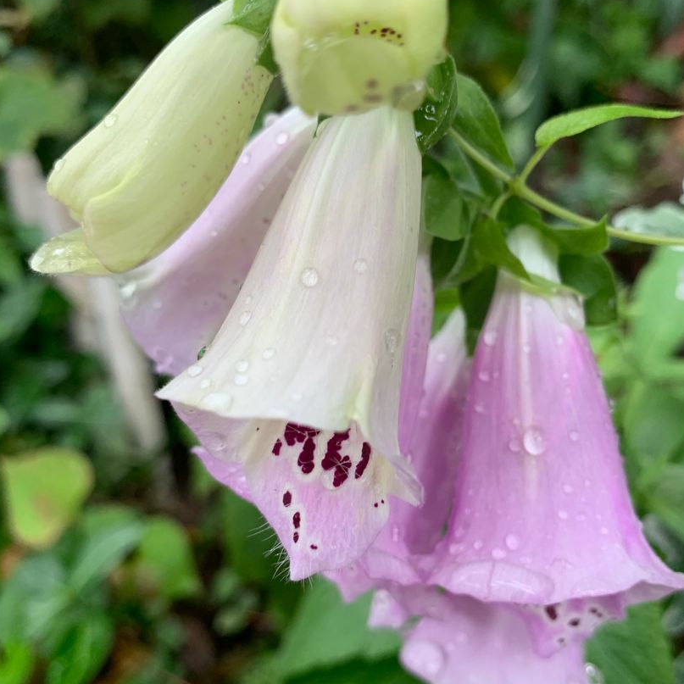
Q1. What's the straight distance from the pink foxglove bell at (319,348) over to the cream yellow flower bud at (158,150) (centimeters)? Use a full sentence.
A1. Going straight from the pink foxglove bell at (319,348) to the cream yellow flower bud at (158,150) covers 2.6cm.

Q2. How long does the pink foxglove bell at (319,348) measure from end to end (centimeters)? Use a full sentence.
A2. The length of the pink foxglove bell at (319,348) is about 4.7cm.

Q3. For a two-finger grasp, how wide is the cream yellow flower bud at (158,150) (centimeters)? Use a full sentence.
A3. The width across the cream yellow flower bud at (158,150) works out to 1.3cm.

